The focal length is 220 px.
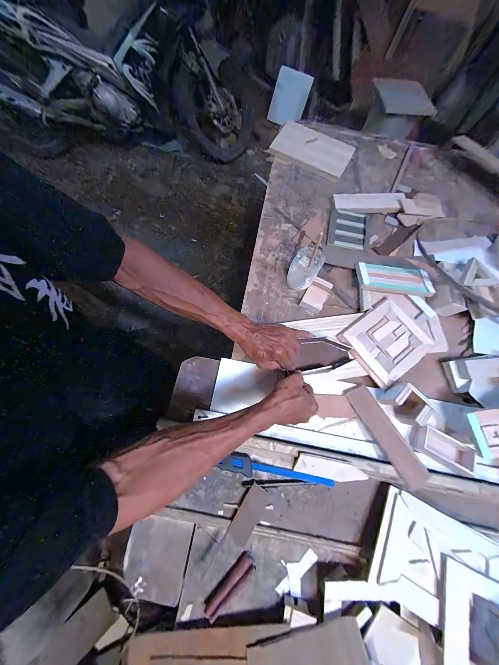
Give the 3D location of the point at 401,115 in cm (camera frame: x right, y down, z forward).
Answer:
(84.0, -119.7, 122.7)

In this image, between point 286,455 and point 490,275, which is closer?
point 286,455

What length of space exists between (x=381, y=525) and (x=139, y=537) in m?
0.43

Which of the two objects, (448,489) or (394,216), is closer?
(448,489)

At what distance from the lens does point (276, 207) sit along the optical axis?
0.64 meters

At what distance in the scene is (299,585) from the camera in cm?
38.4

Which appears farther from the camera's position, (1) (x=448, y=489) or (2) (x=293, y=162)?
(2) (x=293, y=162)

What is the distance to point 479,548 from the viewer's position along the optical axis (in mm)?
369

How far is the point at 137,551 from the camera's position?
394mm

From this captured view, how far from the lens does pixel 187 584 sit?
0.38 meters

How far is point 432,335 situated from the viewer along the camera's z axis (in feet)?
1.69

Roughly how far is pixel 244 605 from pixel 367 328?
1.831ft

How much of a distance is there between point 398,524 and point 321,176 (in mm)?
839

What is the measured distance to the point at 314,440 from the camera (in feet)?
1.47

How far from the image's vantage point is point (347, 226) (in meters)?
0.60

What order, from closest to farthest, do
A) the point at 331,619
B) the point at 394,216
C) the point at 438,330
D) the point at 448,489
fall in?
the point at 331,619 → the point at 448,489 → the point at 438,330 → the point at 394,216

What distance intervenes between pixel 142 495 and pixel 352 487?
1.274ft

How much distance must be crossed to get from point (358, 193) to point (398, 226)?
5.74 inches

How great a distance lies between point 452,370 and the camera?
0.50 metres

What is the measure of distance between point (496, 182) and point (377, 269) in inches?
19.69

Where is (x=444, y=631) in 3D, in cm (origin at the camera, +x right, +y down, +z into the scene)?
(28.6, 43.8, 32.6)

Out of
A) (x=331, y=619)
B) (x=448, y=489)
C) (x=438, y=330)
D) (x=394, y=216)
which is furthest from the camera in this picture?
(x=394, y=216)

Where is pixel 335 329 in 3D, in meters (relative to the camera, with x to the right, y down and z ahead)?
(0.197, -0.006, 0.512)
